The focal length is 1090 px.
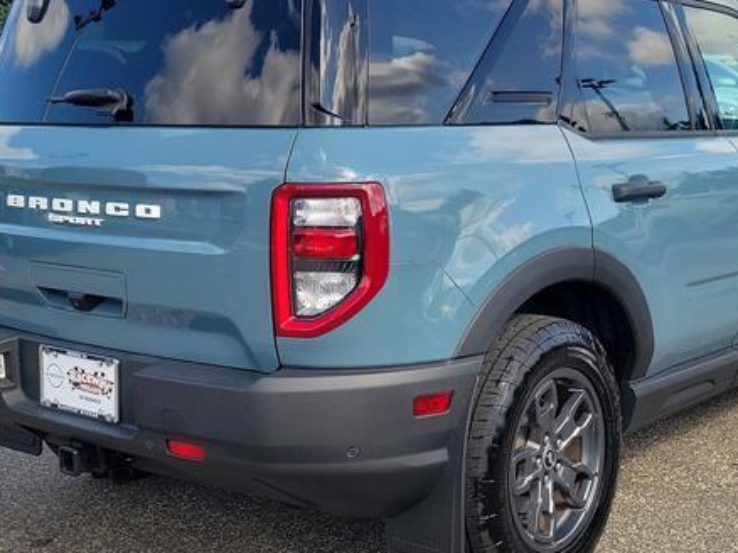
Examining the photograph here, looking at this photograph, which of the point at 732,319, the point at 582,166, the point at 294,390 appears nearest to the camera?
the point at 294,390

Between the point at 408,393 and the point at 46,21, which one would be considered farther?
the point at 46,21

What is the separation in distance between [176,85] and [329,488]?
1.13 metres

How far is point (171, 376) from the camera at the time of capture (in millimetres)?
2778

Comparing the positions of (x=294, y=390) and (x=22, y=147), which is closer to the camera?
(x=294, y=390)

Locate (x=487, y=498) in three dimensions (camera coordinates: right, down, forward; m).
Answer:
(0.31, 0.58, 2.88)

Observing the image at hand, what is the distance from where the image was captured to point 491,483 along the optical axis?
287cm

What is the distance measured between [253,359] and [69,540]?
1.34 metres

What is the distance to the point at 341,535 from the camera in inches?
142

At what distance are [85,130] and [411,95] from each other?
933 millimetres

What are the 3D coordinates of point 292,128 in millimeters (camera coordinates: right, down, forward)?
(-187, -361, 2665)

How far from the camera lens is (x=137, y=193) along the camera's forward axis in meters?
2.86

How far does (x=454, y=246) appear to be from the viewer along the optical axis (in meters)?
2.75

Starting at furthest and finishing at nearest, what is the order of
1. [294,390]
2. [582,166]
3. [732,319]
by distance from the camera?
1. [732,319]
2. [582,166]
3. [294,390]

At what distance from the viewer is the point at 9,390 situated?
3.21 m

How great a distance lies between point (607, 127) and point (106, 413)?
67.8 inches

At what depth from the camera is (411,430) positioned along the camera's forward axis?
2.71m

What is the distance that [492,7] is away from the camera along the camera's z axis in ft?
10.2

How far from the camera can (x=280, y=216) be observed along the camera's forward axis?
260 centimetres

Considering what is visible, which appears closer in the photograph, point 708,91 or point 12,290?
point 12,290

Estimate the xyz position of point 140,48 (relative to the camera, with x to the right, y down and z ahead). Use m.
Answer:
(-0.63, -0.63, 3.02)

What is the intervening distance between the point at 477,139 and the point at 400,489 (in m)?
0.94

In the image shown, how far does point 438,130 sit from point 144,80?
2.70 feet
